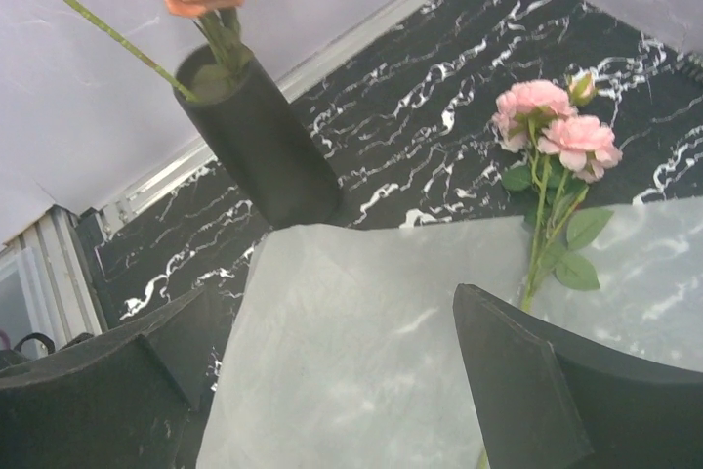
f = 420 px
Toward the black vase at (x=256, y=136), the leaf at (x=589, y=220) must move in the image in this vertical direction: up.
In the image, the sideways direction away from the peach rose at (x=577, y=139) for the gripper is left.
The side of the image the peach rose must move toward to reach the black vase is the left.
